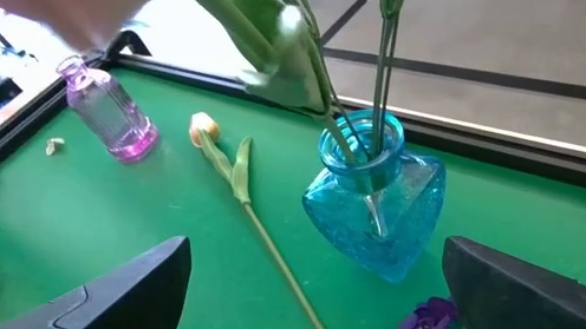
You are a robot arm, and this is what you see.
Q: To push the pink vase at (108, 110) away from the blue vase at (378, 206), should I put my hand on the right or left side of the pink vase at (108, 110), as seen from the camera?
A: Right
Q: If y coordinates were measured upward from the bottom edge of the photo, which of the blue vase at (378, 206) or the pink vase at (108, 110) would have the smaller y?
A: The blue vase
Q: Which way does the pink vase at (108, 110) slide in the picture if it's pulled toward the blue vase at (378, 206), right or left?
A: Right
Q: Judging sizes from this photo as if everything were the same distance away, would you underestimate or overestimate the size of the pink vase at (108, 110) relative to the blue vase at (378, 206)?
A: Underestimate
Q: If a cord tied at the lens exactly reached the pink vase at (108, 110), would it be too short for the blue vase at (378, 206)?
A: No
